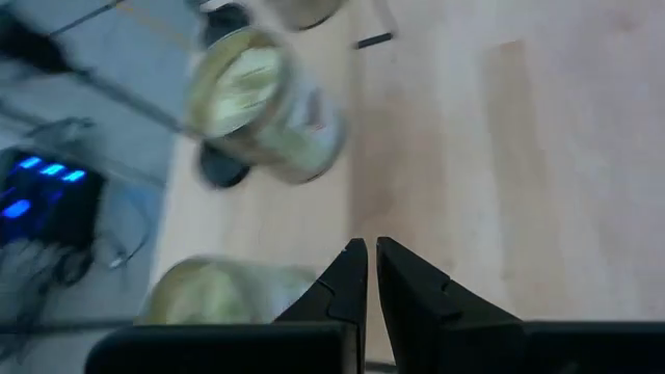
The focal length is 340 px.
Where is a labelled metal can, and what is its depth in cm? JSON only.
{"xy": [289, 140], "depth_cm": 20.2}
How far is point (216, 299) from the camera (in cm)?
16.6
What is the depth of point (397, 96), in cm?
41.8
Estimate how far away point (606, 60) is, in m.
0.33
